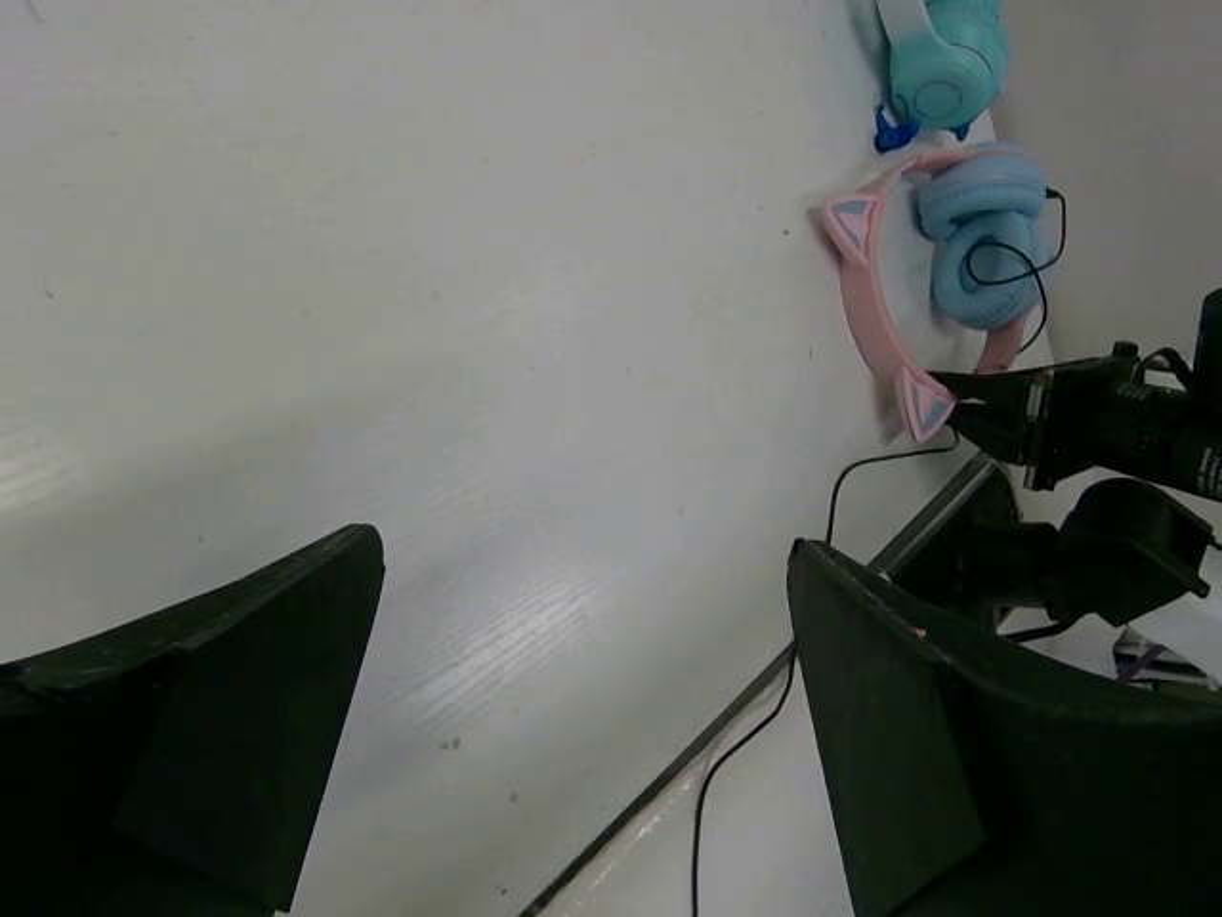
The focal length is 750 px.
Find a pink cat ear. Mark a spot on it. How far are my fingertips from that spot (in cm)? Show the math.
Where the fingertips would meet: at (580, 549), depth ≈ 14.9 cm
Pink cat ear: at (927, 405), depth ≈ 51.5 cm
Forward = object depth - fingertip depth = 51.5 - 14.9 = 36.6 cm
Right of the fingertips ≈ 22.4 cm
Down from the fingertips ≈ -5.8 cm
Straight-line distance = √(forward² + right² + down²) = √(36.6² + 22.4² + (-5.8)²) = 43.3 cm
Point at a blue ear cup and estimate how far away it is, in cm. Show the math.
Location: (944, 81)
Opposite edges: (890, 64), (1007, 64)
Apparent size = 1007 - 890 = 117 px
Actual size ≈ 8.3 cm
Distance = focal length · actual size / apparent size = 750 · 8.3 / 117 = 53.2 cm
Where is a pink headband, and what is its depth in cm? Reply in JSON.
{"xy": [850, 218], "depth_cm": 50.1}
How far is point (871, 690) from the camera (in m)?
0.103
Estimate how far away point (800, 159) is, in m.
0.496
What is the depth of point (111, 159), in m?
0.245
